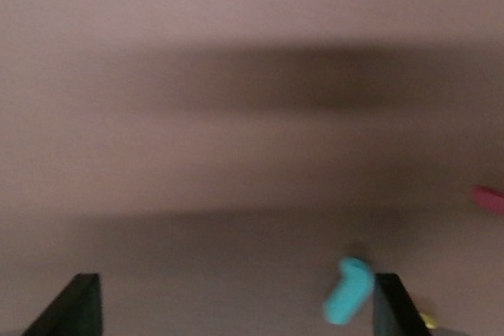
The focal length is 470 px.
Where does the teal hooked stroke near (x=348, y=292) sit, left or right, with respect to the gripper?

right

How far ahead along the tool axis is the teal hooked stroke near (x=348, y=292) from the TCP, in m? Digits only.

0.062

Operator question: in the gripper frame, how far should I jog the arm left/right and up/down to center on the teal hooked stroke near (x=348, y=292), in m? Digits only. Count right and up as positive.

(0.050, -0.034)

